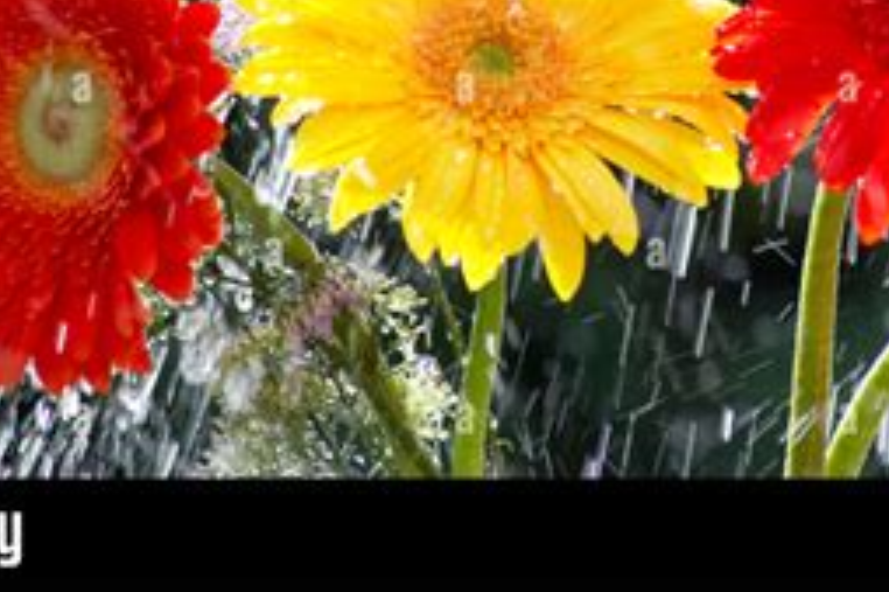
what is distance of the flower center disc at (491, 64) to the camera
0.635 m

Give me the depth of the yellow gerbera flower at (488, 54).
0.637 m

Do you know how wide the flower center disc at (491, 64) is?
0.026 m

